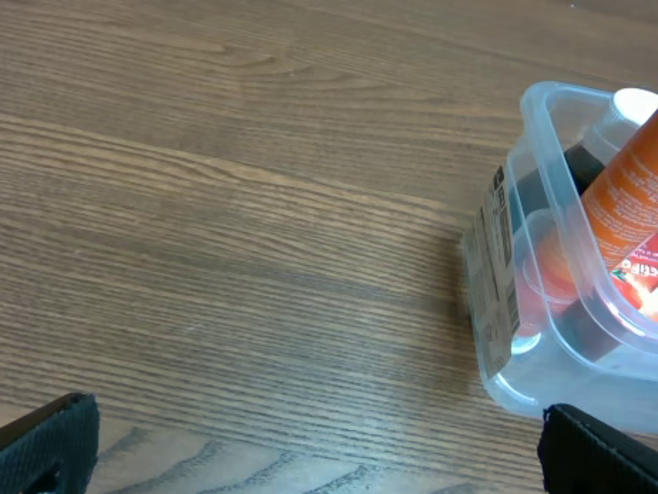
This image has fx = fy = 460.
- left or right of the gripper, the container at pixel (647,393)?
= right
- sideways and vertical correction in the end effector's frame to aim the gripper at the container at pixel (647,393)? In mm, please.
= 138 right; 63 down
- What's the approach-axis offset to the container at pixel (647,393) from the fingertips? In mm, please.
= 76
